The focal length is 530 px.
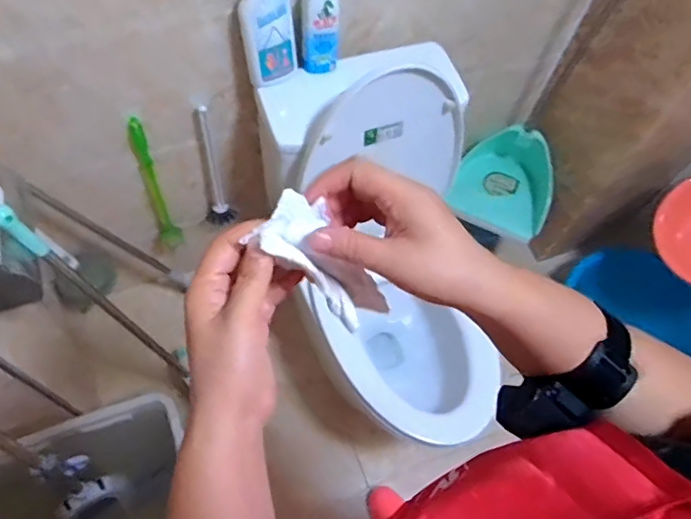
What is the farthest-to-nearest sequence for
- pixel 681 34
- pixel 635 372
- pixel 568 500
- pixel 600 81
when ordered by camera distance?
1. pixel 600 81
2. pixel 681 34
3. pixel 635 372
4. pixel 568 500

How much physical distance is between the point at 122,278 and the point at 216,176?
1.331 feet

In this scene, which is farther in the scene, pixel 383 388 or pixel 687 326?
pixel 687 326

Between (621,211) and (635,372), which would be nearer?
(635,372)

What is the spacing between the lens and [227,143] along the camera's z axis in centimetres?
108.2

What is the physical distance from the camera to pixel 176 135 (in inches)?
41.80

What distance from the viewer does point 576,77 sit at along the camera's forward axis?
119.5 cm

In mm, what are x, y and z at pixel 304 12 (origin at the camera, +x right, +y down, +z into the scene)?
(-68, -405, 873)

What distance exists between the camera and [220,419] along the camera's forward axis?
12.53 inches

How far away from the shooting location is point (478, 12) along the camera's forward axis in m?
1.063

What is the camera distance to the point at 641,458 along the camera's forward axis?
0.278 m

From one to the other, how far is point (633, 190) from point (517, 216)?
0.253 meters

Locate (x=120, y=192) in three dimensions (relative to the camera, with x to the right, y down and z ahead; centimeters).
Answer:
(-46.6, -13.9, 108.4)

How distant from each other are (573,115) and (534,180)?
0.569 ft

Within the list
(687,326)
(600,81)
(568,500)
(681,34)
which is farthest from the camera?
(687,326)

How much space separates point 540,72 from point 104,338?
1.228 m

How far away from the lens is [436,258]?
0.348 m

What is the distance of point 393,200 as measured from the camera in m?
0.345

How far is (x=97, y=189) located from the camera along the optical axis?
1.054 metres

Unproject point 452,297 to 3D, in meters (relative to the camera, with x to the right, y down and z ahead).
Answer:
(0.069, 0.025, 0.352)

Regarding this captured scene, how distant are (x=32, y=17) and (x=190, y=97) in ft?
0.935

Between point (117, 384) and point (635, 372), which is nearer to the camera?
point (635, 372)

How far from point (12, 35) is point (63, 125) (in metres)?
0.189
